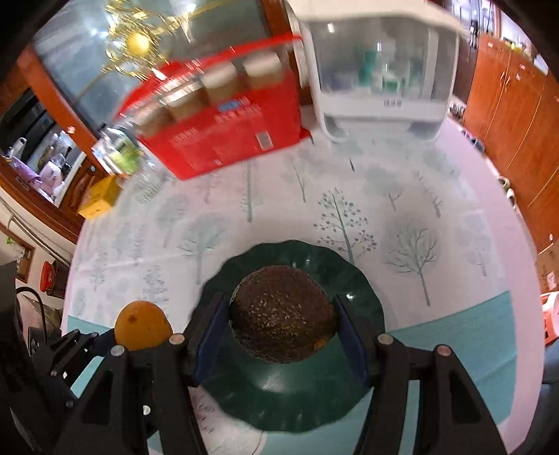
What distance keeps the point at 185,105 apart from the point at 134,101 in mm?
100

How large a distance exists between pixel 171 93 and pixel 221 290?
313 millimetres

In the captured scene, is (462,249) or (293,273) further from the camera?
(462,249)

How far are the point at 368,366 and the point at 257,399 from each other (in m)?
0.214

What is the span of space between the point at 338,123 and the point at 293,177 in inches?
5.24

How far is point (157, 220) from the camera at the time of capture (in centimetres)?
39.0

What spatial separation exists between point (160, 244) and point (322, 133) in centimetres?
38.9

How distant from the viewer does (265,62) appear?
0.232m

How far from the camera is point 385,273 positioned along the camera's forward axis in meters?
0.251

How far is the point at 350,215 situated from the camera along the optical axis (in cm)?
29.9

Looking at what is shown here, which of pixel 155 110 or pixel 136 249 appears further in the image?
pixel 136 249

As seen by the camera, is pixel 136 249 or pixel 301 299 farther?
pixel 136 249

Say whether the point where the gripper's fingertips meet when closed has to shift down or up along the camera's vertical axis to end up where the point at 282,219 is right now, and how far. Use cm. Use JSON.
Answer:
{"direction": "up", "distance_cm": 6.8}

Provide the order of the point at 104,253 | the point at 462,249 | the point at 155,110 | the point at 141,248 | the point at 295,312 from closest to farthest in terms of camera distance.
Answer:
the point at 295,312, the point at 462,249, the point at 155,110, the point at 141,248, the point at 104,253

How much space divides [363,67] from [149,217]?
0.512 metres

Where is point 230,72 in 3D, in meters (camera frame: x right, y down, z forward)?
(-0.073, -0.248, 0.237)

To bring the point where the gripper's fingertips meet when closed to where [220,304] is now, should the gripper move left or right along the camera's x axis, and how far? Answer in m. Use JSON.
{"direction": "left", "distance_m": 0.031}

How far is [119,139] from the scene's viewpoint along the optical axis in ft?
1.309

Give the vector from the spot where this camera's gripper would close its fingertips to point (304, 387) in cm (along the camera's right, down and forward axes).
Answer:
(2.7, 13.5, 7.7)

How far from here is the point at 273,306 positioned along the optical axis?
0.323 feet

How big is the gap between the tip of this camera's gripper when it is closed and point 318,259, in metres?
0.137

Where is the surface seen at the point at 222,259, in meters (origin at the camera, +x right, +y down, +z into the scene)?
(-0.088, 0.028, 0.314)

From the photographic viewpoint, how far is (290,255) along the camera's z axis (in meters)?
0.271

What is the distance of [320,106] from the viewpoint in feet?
0.973

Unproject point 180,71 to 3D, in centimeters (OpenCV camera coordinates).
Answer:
(-15.2, -25.8, 22.3)

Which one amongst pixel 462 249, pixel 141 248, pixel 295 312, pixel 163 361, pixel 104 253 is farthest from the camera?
pixel 104 253

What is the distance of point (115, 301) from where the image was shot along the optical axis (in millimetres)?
328
